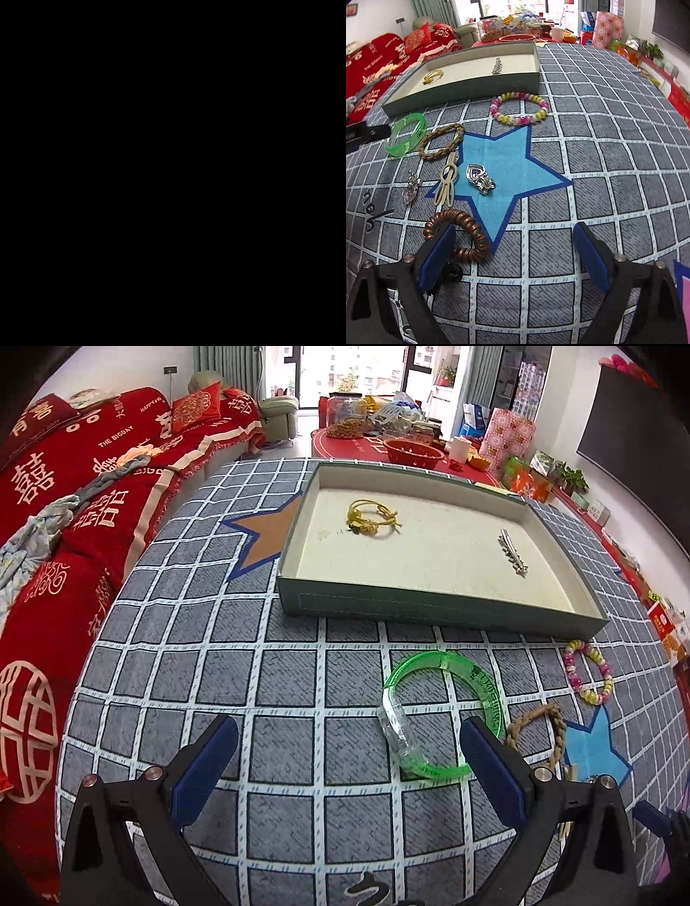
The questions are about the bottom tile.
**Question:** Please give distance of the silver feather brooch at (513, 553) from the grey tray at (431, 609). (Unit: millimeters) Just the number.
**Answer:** 157

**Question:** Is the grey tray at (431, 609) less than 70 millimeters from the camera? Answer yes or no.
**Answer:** no

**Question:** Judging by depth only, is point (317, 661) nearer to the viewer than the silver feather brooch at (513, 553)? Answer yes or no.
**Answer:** yes

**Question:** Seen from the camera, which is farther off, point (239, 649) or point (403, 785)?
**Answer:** point (239, 649)

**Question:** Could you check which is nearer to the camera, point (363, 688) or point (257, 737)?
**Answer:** point (257, 737)

